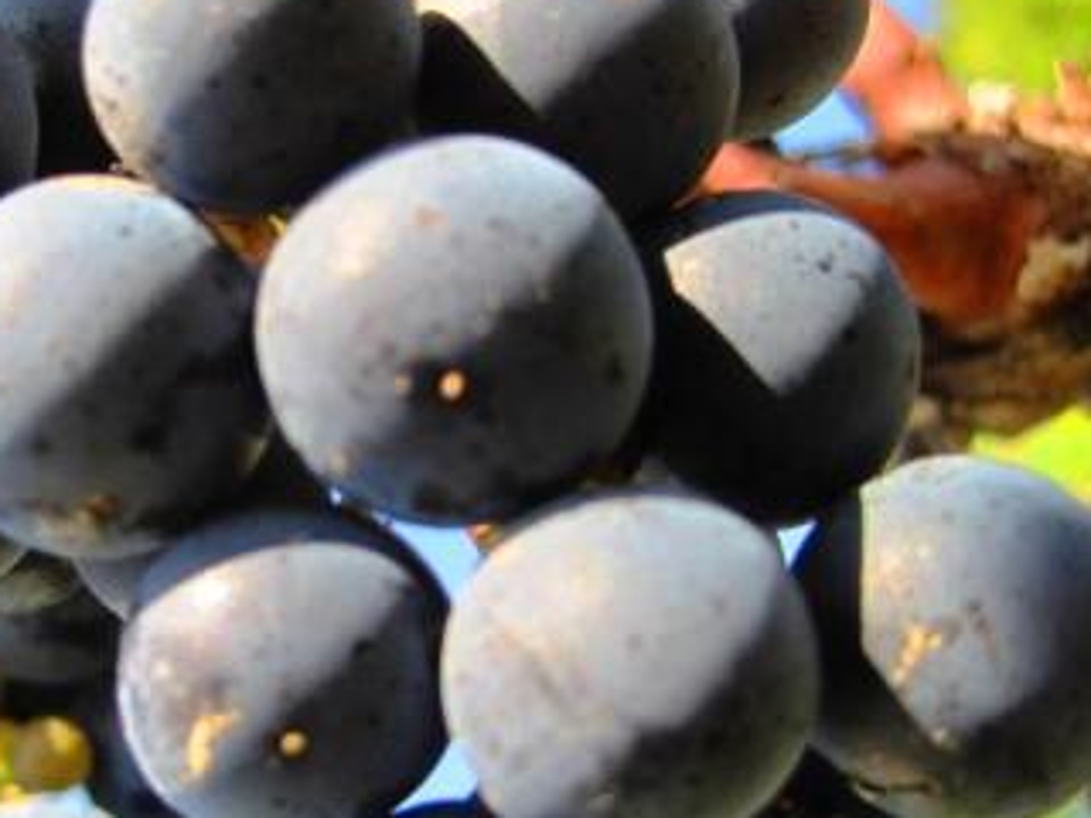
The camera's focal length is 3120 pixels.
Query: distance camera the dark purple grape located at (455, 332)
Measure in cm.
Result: 11.1
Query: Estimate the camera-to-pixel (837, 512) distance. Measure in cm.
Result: 11.8
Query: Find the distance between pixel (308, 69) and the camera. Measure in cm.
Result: 11.7
